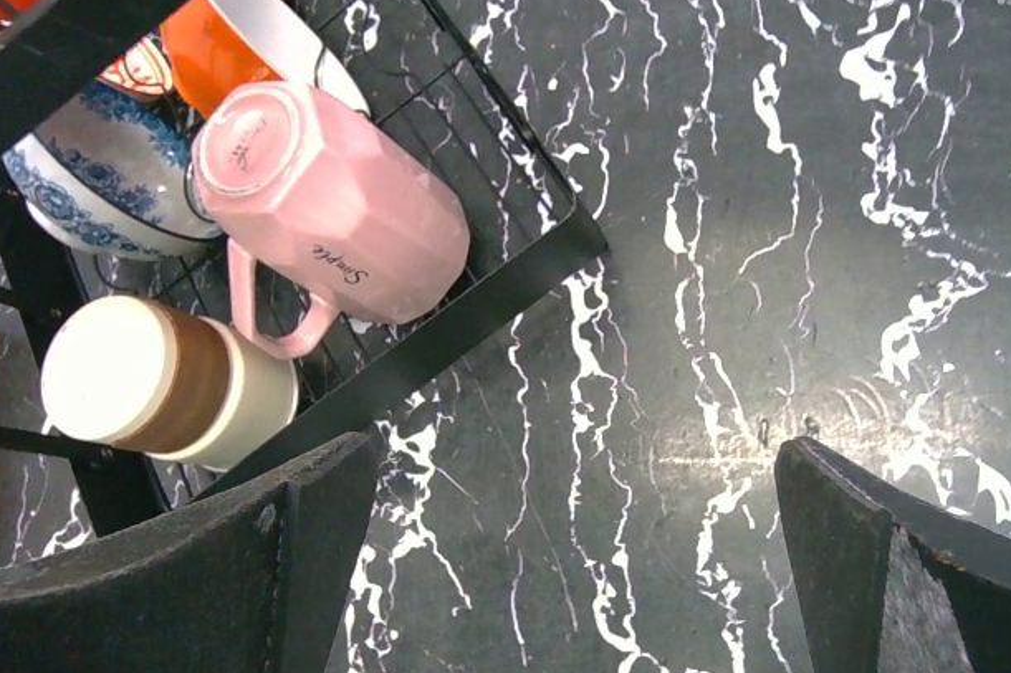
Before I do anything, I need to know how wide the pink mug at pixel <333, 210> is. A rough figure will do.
9 centimetres.
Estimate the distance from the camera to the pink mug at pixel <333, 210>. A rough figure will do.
29 centimetres.
